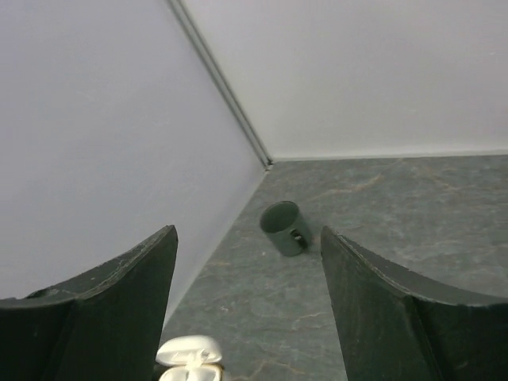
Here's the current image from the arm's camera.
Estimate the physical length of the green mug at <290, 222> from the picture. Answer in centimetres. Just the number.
11.8
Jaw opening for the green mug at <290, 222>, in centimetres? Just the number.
8.1
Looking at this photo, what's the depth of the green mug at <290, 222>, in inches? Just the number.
26.6
